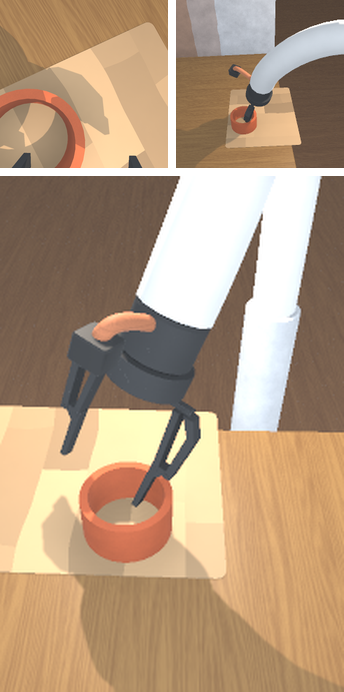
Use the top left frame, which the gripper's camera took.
The photo places the spot at [44, 58] at a depth of 216 mm.
From the lens, the spot at [26, 138] is about 197 mm away.
The estimated depth of the spot at [1, 26] from the camera is 212 mm.
From the viewpoint of this photo, the spot at [25, 53] is 213 mm away.
The z-distance from the camera to the spot at [56, 13] is 229 mm.
